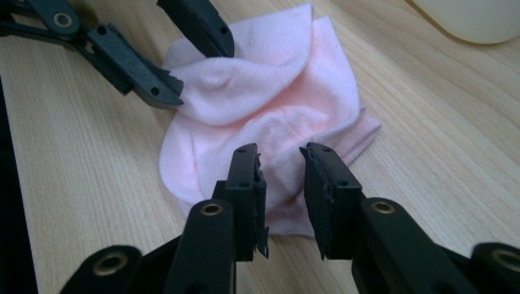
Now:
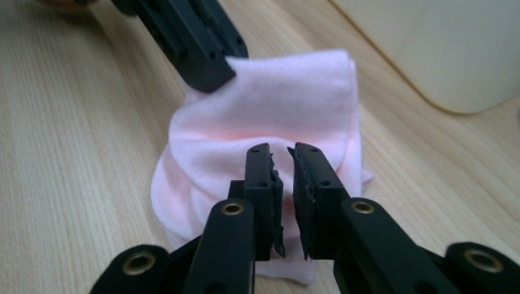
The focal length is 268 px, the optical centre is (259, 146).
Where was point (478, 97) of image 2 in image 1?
[508, 20]
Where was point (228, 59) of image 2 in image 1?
moved
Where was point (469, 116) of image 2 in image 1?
[498, 47]
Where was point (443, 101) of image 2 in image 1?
[465, 31]
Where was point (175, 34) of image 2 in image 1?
moved
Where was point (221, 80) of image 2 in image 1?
moved
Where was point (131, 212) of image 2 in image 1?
[150, 163]
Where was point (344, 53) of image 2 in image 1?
out of view
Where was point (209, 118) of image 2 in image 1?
moved
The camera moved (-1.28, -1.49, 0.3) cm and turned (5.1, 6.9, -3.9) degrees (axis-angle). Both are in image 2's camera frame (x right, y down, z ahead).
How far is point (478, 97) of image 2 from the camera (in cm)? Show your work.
Match in image 1: (508, 20)
Lens distortion: small
Corrected for the turn = (508, 20) rotated by (-5.1, -6.9, 3.9) degrees = (453, 72)
Shift in x = 453 − 478 = -25 px
Pixels from centre = 453 − 259 = 194 px
Depth = (focal length × move right − pixels from centre × move ahead) / shift = (268 × (-1.28) − 194 × 0.3) / (-25) = (-343.04 − 58.2) / (-25) = -401.24 / (-25) = 16.0 cm
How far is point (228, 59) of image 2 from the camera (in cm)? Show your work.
Match in image 1: it moved, so can't triangulate
Depth ≈ 10.9 cm
